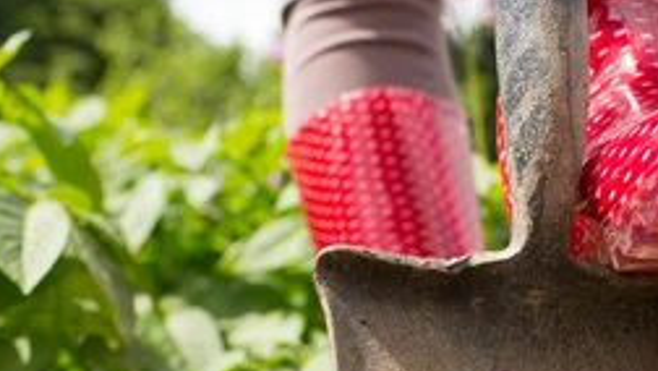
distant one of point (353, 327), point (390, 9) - Point (390, 9).
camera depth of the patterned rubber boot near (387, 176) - 1279 millimeters.
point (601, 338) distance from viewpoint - 1031 millimeters.
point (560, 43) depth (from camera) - 992 millimeters.
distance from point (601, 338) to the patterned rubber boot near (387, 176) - 295 millimeters.
